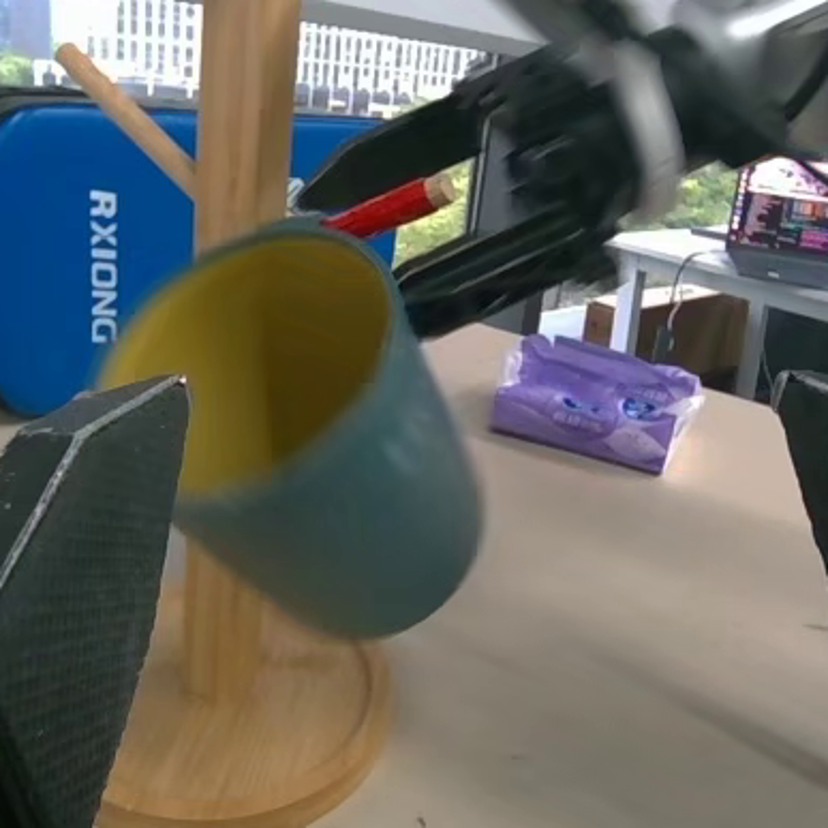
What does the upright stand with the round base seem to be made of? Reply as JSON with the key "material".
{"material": "wood"}
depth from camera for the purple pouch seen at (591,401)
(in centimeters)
around 55.2 cm
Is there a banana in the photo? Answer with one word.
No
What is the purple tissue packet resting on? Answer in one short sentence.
The purple tissue packet is resting on the beige table.
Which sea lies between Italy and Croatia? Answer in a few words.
The Adriatic Sea
